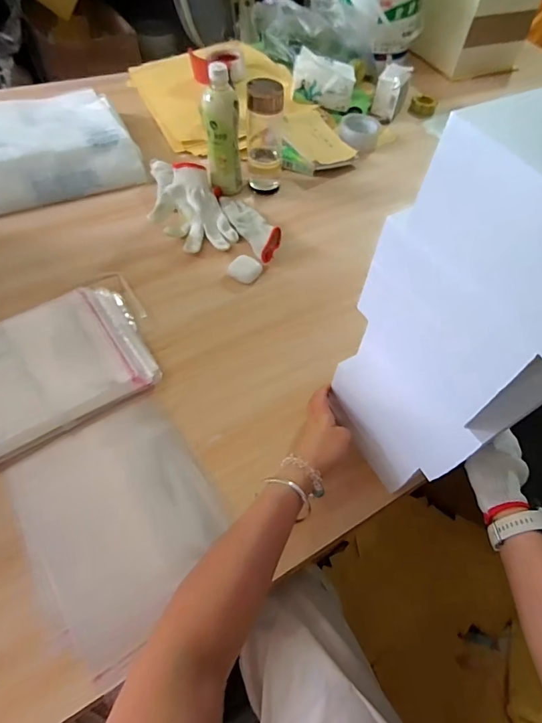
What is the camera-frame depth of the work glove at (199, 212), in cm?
77.4
